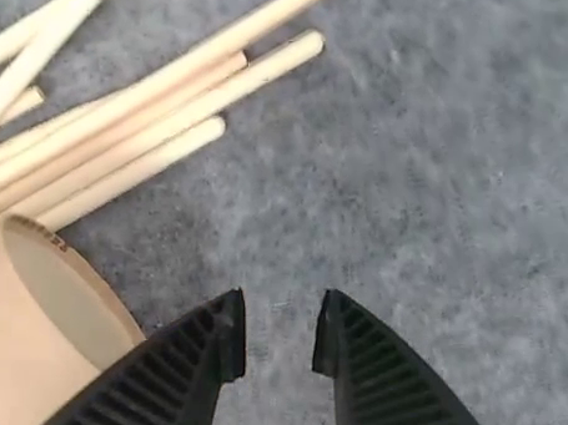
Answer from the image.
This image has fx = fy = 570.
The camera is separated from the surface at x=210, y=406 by 0.114 meters.
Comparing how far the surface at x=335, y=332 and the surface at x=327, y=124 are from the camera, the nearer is the surface at x=335, y=332.
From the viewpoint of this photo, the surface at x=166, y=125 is 0.142 meters away.
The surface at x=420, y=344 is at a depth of 0.154 meters.
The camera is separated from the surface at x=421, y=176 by 0.147 meters.
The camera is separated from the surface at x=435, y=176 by 0.147 meters.
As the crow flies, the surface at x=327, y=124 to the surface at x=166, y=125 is 0.041 meters.
